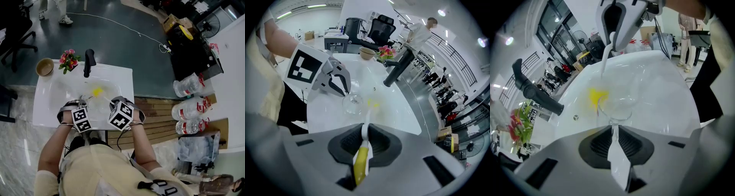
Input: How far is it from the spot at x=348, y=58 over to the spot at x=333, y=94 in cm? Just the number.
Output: 26.2
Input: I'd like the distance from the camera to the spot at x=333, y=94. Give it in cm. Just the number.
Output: 19.4
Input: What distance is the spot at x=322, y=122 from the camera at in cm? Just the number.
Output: 13.3
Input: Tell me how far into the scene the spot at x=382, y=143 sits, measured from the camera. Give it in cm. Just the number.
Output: 6.4
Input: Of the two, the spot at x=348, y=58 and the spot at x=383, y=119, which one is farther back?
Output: spot at x=348, y=58
